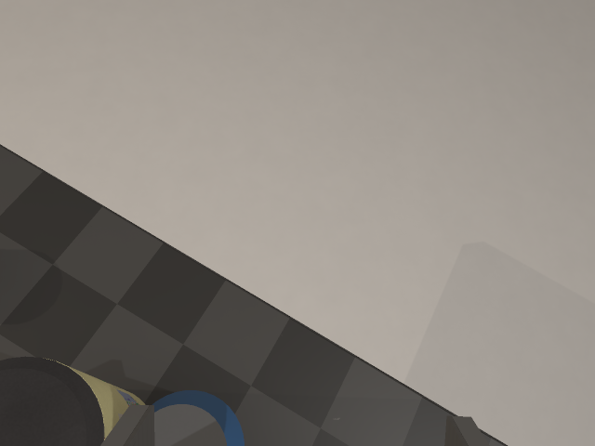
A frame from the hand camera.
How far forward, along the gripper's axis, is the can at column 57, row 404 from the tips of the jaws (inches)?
1.3 in.
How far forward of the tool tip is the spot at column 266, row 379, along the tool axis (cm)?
16.6 cm.
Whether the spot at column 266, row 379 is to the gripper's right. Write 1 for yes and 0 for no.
0
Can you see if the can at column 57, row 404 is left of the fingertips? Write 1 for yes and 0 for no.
1
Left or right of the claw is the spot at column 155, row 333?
Left.
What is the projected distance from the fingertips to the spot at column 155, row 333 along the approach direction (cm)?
17.0 cm.
